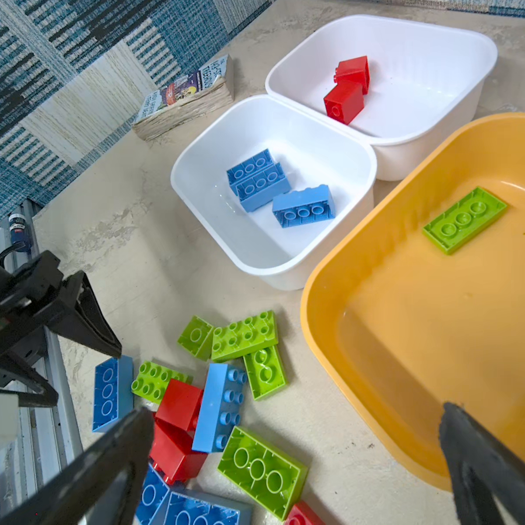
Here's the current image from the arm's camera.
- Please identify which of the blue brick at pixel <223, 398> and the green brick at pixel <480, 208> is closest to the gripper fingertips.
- The blue brick
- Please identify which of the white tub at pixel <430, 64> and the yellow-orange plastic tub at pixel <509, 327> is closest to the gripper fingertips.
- The yellow-orange plastic tub
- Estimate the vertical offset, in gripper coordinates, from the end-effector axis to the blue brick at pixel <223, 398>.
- Down: 12.4 cm
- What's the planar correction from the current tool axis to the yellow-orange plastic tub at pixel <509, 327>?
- Right: 16.5 cm and down: 5.8 cm
